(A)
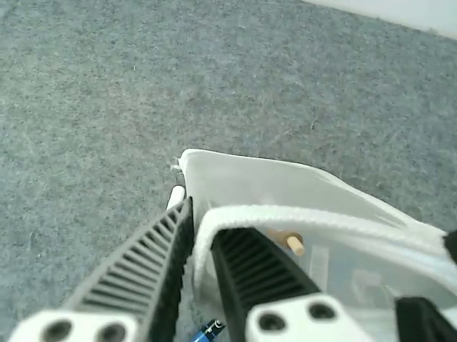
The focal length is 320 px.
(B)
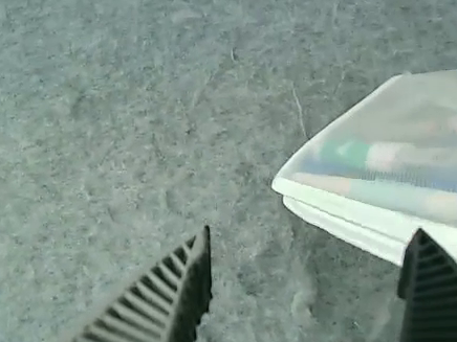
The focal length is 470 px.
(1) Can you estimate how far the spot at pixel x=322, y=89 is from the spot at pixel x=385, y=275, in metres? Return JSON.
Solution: {"result_m": 0.136}
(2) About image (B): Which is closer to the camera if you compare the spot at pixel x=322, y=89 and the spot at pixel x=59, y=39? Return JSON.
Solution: {"result": "spot at pixel x=322, y=89"}
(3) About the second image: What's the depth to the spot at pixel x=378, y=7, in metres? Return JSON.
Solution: {"result_m": 0.353}
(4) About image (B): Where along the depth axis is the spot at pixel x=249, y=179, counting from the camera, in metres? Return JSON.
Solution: {"result_m": 0.317}
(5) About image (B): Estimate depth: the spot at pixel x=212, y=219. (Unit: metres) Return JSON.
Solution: {"result_m": 0.313}
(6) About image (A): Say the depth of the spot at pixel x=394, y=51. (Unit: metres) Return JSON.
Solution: {"result_m": 0.361}
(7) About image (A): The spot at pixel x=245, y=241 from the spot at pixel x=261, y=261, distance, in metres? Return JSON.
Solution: {"result_m": 0.012}
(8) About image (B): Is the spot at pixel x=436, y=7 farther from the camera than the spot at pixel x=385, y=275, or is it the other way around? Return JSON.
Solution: {"result": "spot at pixel x=436, y=7"}
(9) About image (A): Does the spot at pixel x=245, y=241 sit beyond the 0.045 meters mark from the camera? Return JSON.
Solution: {"result": true}
